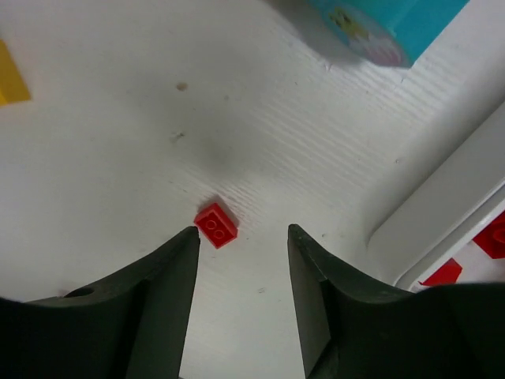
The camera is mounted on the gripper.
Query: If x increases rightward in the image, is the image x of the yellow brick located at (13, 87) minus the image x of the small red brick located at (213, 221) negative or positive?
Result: negative
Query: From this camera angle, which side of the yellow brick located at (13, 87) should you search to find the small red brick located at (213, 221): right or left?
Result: right
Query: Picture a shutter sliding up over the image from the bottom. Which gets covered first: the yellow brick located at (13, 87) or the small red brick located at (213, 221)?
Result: the small red brick
